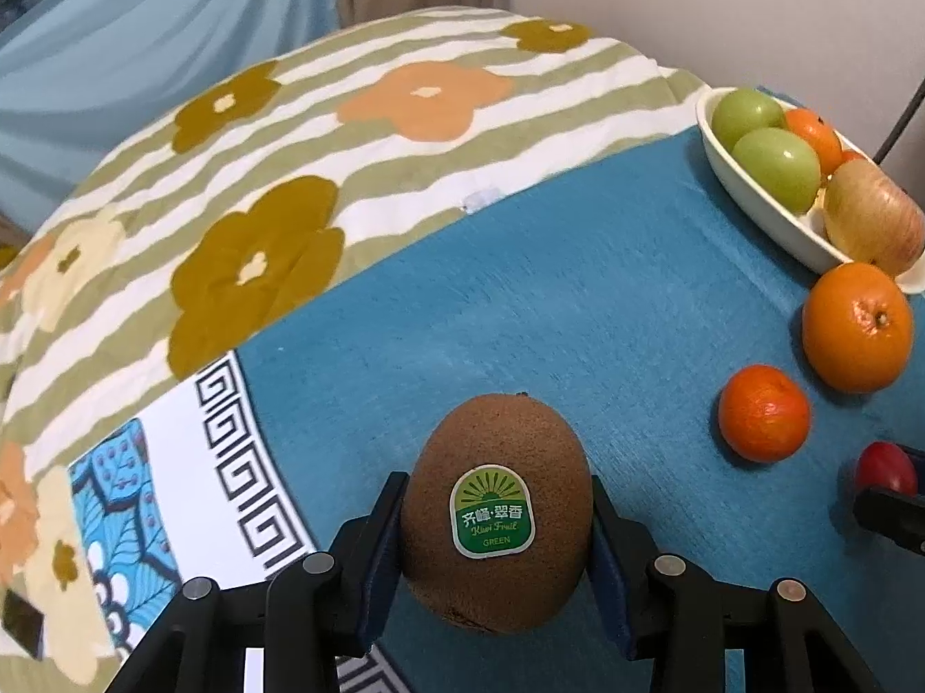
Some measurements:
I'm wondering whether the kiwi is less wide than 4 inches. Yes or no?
Yes
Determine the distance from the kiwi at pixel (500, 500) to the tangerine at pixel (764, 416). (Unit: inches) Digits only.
3.9
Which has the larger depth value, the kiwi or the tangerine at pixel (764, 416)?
tangerine
